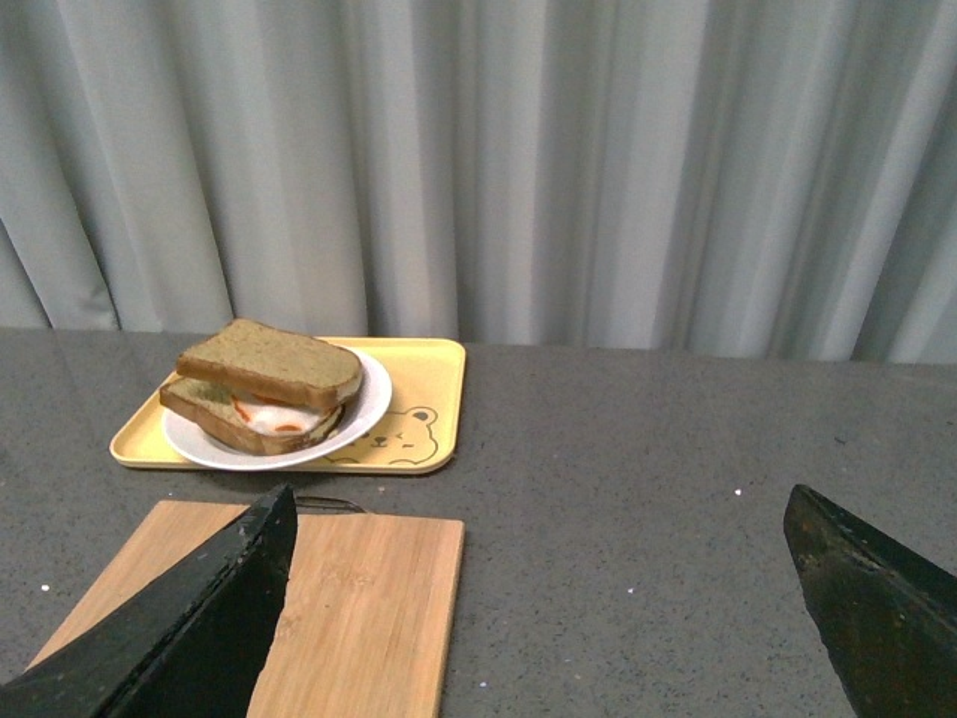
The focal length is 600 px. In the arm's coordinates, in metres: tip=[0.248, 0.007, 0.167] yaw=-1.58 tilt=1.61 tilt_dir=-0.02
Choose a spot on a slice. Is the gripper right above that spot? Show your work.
Slice: at (290, 367)
Spot straight below the gripper: below the picture
Error right in the picture ≈ -0.174 m
Error up in the picture ≈ 0.377 m
Picture right, in the arm's axes = (cos(yaw), sin(yaw)) = (cos(-1.58), sin(-1.58)) = (-0.009, -1.000)
Picture up, in the arm's axes = (-sin(yaw), cos(yaw)) = (1.000, -0.009)
Move = error right × picture right + error up × picture up = -0.174 × (-0.009, -1.000) + 0.377 × (1.000, -0.009) = (0.379, 0.171) m
Target = tip + move = (0.248, 0.007) + (0.379, 0.171) = (0.627, 0.178) m
Distance to move = √(0.379² + 0.171²) = 0.416 m
Lined up (within 0.02 m)? 0.416 ≥ 0.02, so no
